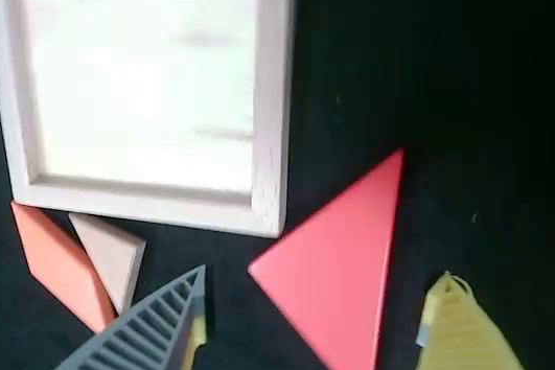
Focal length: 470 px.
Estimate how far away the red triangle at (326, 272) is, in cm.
16.6
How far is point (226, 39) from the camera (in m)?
0.159
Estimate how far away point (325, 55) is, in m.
0.151
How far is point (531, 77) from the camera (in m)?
0.132
